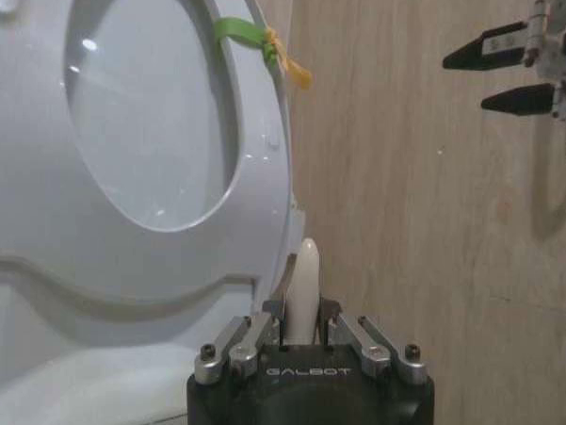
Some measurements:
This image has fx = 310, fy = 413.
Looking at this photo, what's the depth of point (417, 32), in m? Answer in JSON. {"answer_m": 0.675}
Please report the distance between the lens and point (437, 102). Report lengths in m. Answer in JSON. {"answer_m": 0.621}
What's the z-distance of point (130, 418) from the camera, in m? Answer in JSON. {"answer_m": 0.250}
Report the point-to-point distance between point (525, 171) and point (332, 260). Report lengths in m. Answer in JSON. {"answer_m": 0.405}
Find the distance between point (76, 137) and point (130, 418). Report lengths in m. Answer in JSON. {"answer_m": 0.191}
